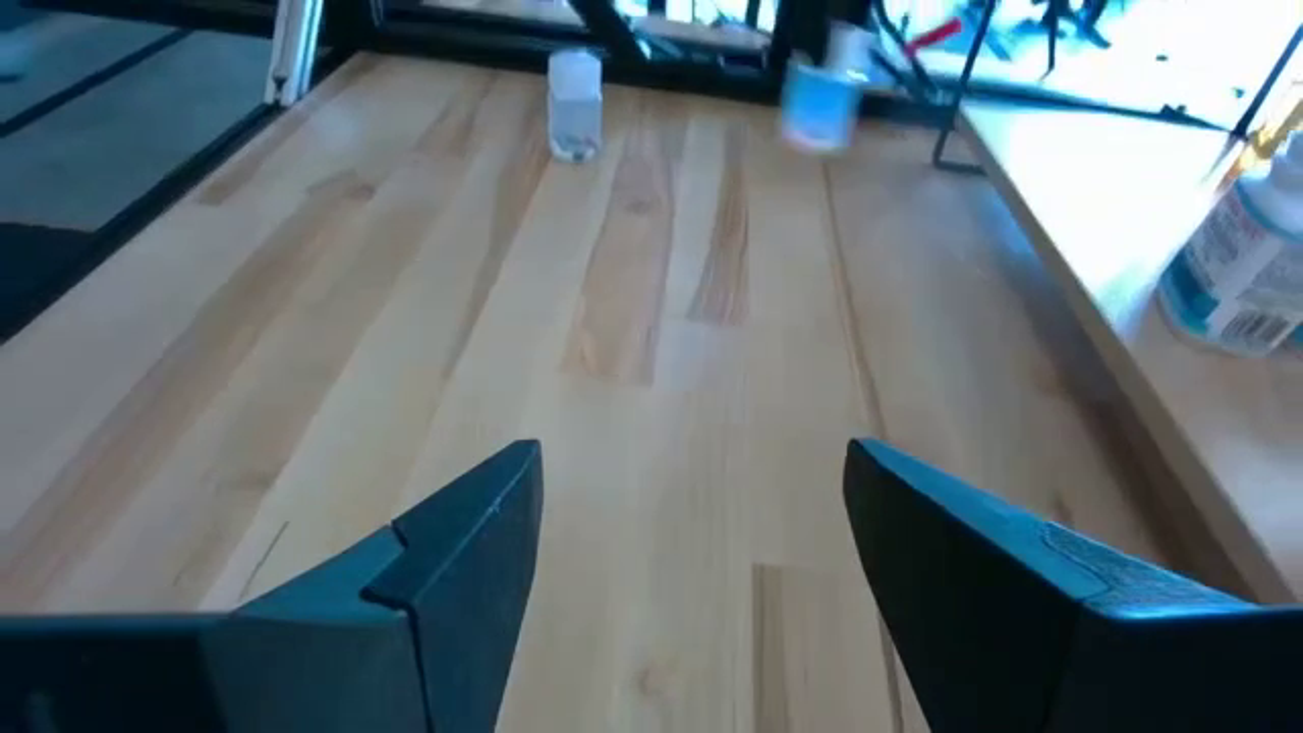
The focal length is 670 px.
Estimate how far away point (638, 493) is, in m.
0.25
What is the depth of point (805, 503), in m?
0.26
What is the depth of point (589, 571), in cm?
22.9
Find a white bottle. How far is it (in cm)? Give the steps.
Location: (573, 64)
Edges: (575, 49), (575, 161)
Span in the image = 161 - 49 = 112 px
Actual span ≈ 6.7 cm
Depth = focal length · actual span / span in the image = 670 · 6.7 / 112 = 40.1 cm
